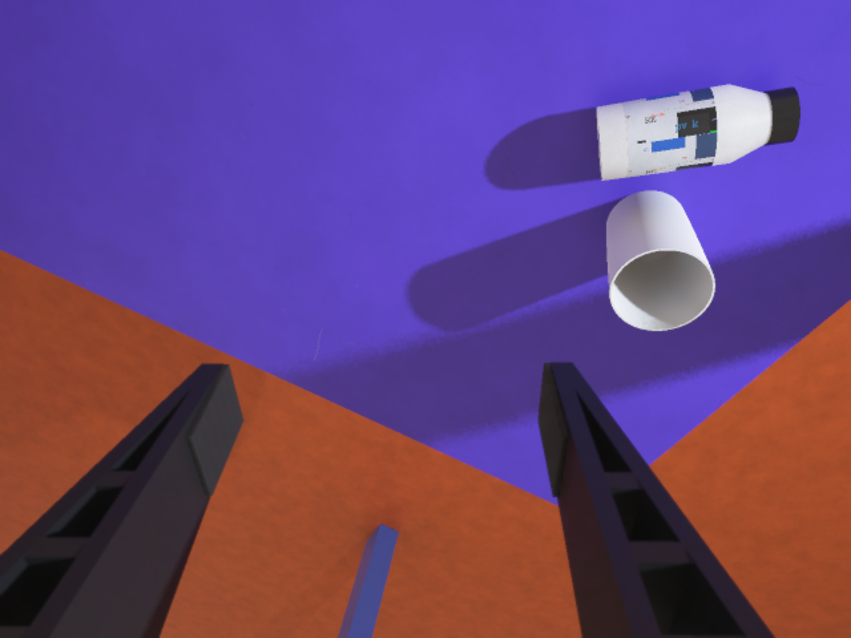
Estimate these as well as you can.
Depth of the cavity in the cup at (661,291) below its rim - 77 mm
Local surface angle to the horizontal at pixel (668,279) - 88°
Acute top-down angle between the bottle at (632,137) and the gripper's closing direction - 12°
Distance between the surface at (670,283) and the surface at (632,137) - 106 mm
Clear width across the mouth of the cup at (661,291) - 55 mm
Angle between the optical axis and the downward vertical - 38°
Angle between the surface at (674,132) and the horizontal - 21°
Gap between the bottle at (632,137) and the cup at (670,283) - 22 mm
